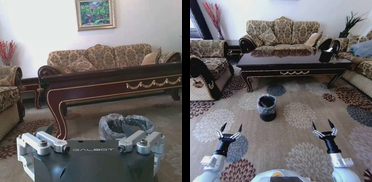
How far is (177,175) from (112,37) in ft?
9.711

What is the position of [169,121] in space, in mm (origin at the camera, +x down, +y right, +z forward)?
(268, 692, 1365)

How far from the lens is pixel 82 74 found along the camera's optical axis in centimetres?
106.3

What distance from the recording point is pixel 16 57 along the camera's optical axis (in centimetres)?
294.2

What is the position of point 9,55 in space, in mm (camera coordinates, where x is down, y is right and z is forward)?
(-698, -1587, 2800)

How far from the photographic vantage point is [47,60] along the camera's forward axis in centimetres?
275.9

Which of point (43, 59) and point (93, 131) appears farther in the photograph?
point (43, 59)

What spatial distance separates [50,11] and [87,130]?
2.671 metres

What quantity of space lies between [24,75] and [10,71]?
1447mm

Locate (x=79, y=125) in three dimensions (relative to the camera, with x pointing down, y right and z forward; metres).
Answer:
(0.338, -0.115, 1.465)

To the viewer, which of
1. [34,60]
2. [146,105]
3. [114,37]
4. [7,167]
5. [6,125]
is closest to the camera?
[7,167]

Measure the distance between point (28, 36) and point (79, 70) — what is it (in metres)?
1.383

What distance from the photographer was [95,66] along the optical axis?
2893 millimetres

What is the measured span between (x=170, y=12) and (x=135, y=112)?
2853mm

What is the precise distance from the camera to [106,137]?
1.964ft

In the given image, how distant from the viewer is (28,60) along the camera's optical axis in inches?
117.65

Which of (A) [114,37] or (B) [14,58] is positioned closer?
(B) [14,58]

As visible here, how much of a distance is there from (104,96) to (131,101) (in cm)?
123.0

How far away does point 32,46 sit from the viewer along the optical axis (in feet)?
9.755

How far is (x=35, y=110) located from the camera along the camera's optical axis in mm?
2308

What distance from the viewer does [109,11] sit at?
3.152 m

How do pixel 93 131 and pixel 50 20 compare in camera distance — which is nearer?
pixel 93 131

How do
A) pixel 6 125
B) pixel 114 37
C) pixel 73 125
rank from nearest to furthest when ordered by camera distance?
pixel 6 125 < pixel 73 125 < pixel 114 37
